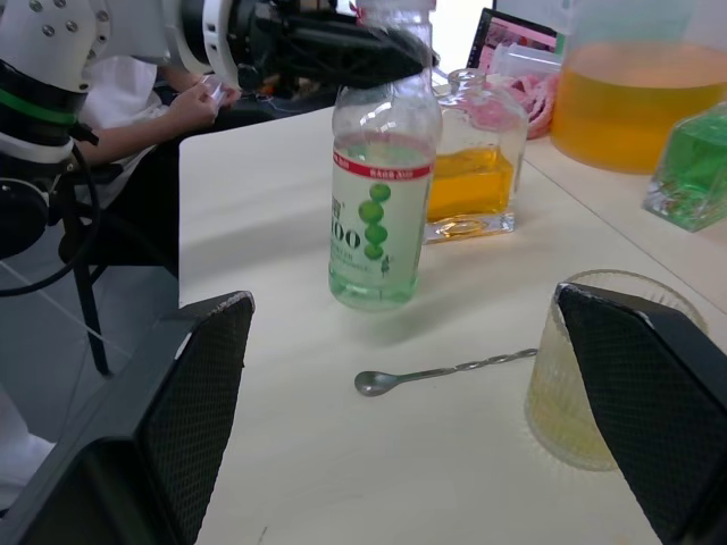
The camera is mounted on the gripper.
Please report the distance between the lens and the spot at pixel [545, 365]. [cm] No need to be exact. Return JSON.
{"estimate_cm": 24}
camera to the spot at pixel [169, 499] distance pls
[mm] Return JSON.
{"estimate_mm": 62}
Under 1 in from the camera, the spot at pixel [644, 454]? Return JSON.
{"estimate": false}
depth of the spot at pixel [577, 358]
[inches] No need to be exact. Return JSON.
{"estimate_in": 4}
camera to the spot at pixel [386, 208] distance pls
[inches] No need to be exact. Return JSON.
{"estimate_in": 11}
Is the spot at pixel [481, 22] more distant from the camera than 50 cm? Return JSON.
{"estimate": true}
